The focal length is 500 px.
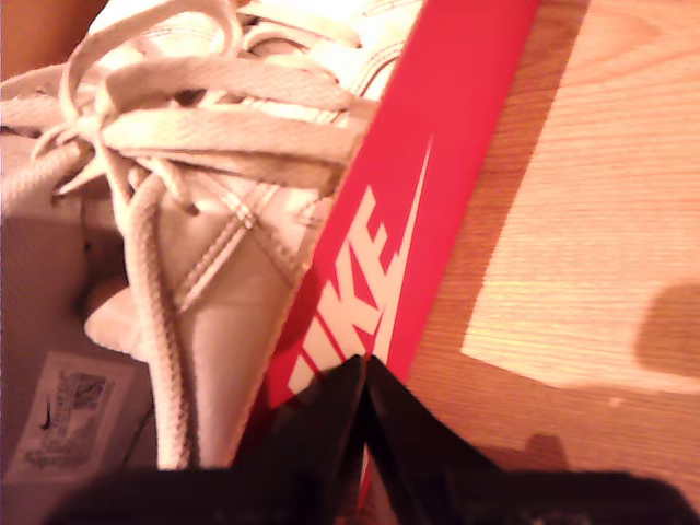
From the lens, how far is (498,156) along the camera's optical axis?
19.5 centimetres

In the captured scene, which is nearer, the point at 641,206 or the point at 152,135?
the point at 152,135

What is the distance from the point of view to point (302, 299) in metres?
0.102

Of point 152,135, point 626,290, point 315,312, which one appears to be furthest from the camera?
point 626,290

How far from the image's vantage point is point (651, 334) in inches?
6.14

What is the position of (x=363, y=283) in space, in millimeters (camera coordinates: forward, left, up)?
(124, -2, -5)

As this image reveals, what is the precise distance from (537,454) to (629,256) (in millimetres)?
71

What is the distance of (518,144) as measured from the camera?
0.193 metres

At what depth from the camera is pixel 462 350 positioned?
0.573ft

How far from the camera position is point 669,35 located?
7.35 inches

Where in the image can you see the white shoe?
(187,197)

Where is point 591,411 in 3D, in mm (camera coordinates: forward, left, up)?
(155, -73, -46)

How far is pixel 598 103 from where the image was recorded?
188 mm

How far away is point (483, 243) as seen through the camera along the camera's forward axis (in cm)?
18.5

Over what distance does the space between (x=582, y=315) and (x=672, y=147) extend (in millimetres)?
68

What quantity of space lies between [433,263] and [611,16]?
126 mm

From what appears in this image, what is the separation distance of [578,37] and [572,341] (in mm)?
123

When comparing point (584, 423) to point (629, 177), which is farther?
point (629, 177)
